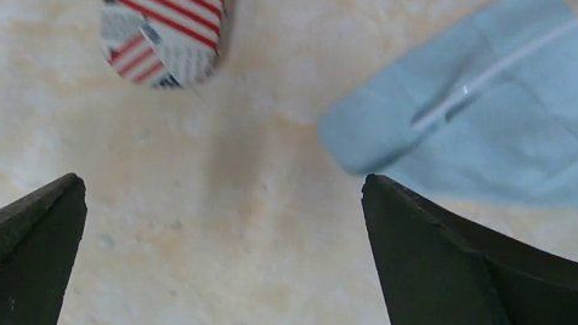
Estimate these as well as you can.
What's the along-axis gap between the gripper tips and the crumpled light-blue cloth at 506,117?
0.068 metres
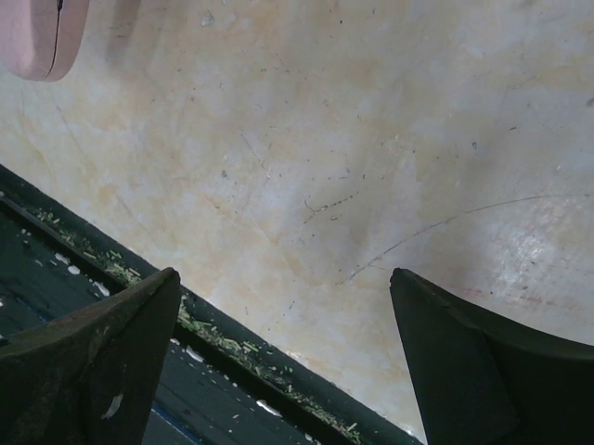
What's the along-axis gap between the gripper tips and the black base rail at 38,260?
0.094 metres
